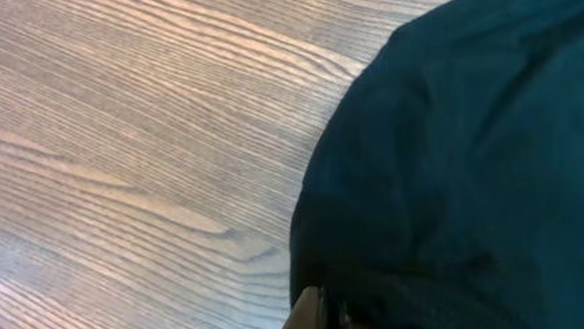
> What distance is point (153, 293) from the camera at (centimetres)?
38.1 cm
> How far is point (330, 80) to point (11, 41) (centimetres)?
29.1 cm
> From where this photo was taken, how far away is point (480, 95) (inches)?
12.4 in
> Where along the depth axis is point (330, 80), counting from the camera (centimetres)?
34.6 cm
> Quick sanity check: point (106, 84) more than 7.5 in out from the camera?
yes
